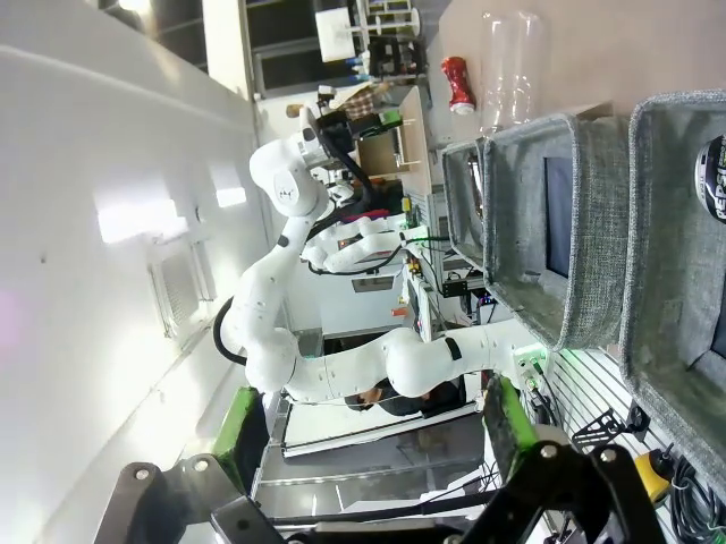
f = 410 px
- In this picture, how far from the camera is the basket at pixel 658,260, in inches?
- I'd say 10.2 in.
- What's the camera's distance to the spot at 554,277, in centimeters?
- Its depth is about 54.3 cm.
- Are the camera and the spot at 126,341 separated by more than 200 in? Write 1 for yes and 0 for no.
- 0
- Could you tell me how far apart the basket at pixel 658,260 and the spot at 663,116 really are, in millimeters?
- I'd say 111 mm.
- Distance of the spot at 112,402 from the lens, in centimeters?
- 188.9 cm, roughly.
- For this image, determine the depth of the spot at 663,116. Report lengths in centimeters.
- The spot at 663,116 sits about 21.0 cm away.
